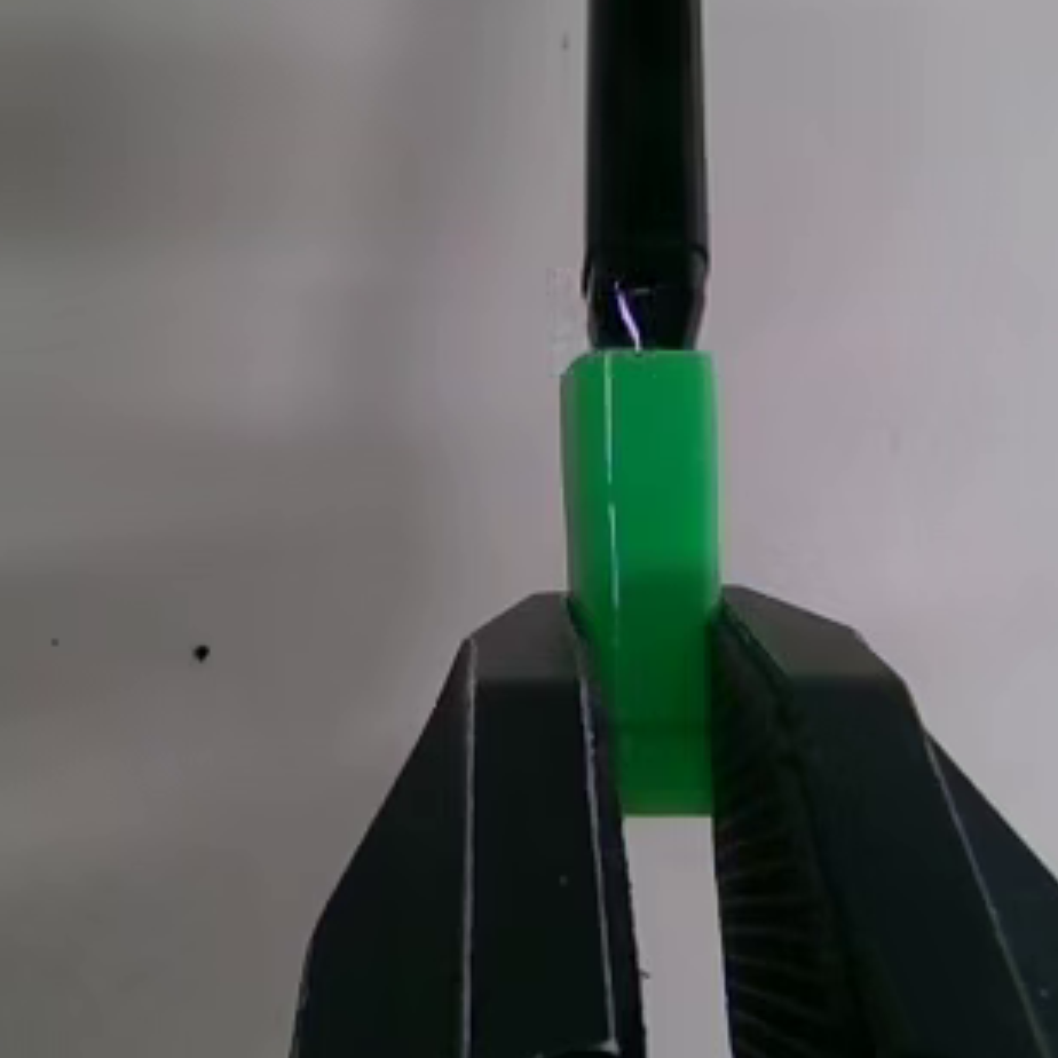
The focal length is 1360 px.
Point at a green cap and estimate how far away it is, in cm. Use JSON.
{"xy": [644, 547], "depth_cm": 9.8}
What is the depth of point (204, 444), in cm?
15.0
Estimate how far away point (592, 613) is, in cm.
9.7
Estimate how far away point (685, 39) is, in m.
0.113
